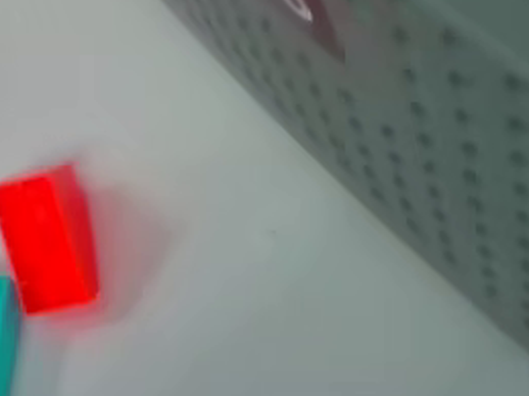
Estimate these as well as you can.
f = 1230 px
Question: Check whether the red block measures more than 4 centimetres from side to side. (Y/N)
Answer: N

Question: What's the biggest dimension of the red block, in cm?
Answer: 3.0 centimetres

Question: the depth at the red block, in cm?
Answer: 27.8 centimetres

